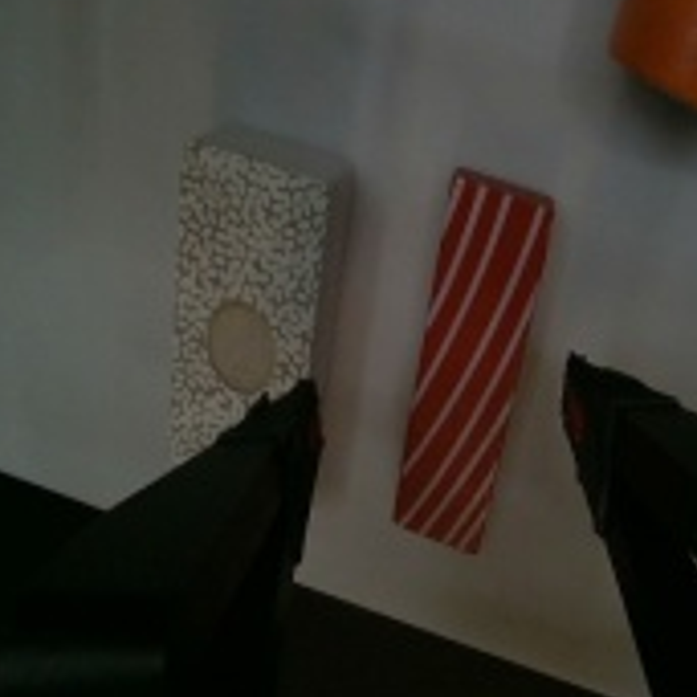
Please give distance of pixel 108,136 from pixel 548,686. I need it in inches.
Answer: 7.8 inches.
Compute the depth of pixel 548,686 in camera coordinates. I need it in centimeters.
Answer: 21.3 centimeters.
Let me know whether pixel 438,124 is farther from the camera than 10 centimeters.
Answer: Yep.
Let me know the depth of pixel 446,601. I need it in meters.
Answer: 0.216 meters.
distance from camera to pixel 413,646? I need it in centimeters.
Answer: 22.5 centimeters.
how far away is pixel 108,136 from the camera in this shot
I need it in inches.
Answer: 8.1 inches.
